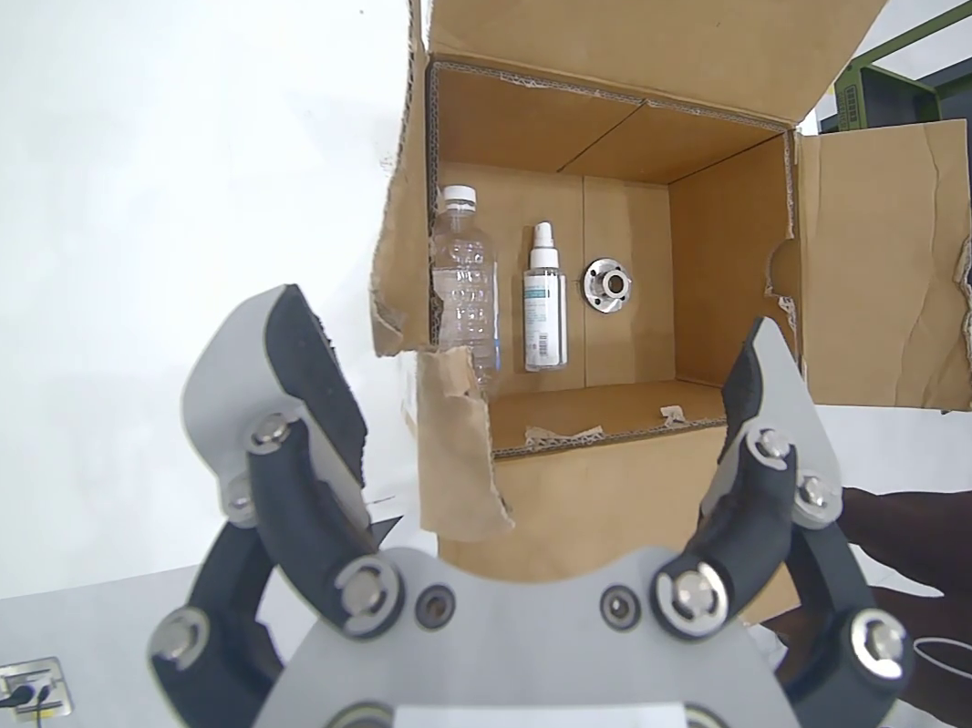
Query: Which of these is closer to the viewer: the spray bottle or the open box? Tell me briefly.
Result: The open box, it seems.
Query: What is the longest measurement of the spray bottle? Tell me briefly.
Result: Best guess, 14.1 centimeters.
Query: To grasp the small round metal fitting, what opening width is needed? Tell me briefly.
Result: Around 5.3 centimeters, I'd say.
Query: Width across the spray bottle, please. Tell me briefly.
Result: Approximately 4.1 centimeters.
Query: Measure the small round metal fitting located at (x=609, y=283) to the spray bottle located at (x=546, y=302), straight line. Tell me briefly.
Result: approx 9.0 centimeters
